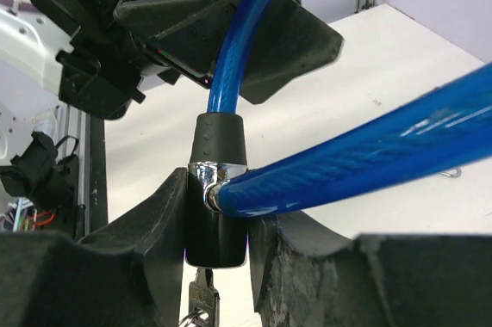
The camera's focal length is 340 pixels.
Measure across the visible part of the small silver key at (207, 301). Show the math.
True span ≈ 1.3 cm
Edges: (189, 301), (219, 301)
Apparent span = 219 − 189 = 30 px
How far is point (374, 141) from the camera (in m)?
0.057
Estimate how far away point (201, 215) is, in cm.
12.5
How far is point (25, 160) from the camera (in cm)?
49.3
